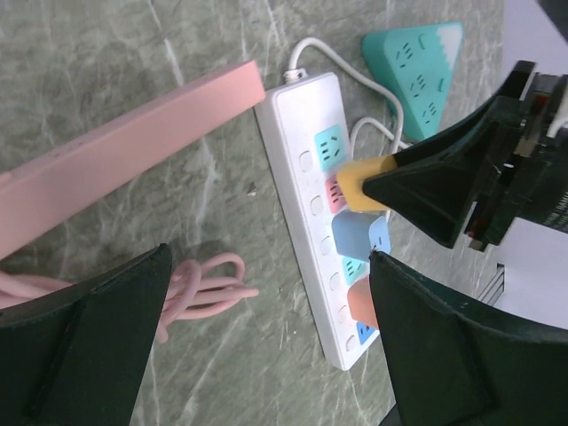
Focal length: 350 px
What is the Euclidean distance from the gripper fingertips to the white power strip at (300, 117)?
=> 6.5 inches
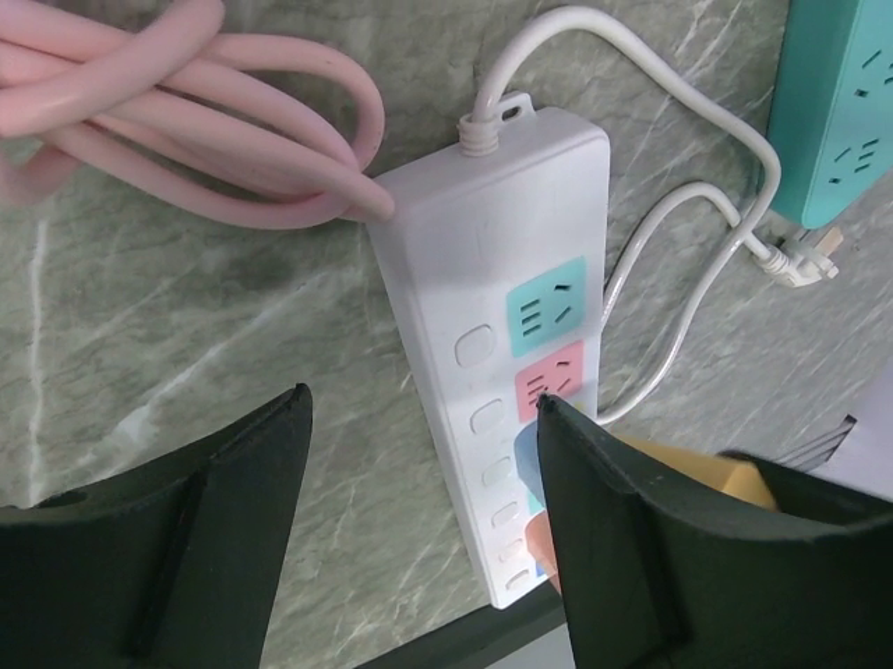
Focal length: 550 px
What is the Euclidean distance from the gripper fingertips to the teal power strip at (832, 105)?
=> 8.3 inches
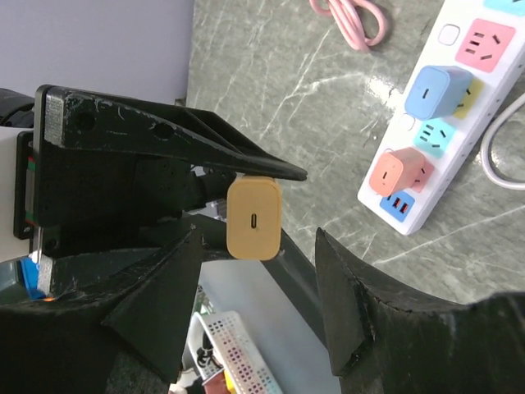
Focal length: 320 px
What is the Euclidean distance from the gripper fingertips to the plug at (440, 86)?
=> 8.1 inches
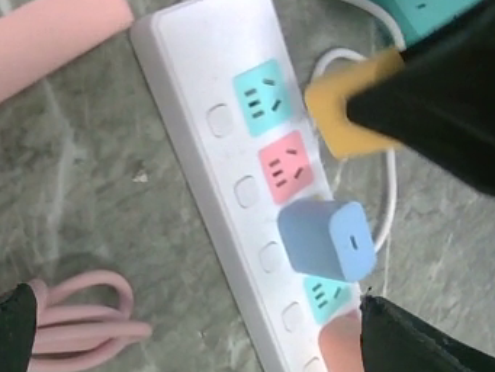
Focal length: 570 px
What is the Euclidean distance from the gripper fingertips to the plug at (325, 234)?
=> 6.4 inches
